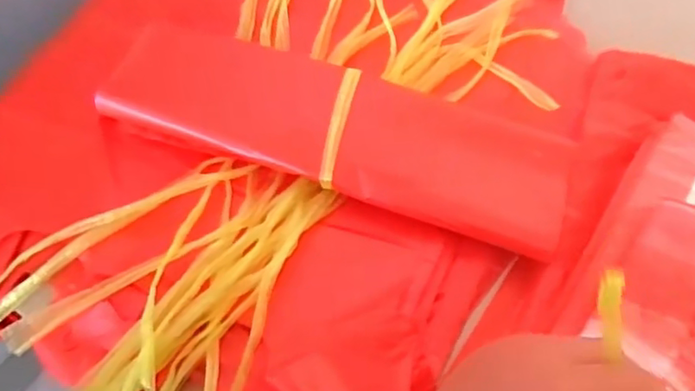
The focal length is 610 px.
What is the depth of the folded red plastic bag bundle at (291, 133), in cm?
47.0
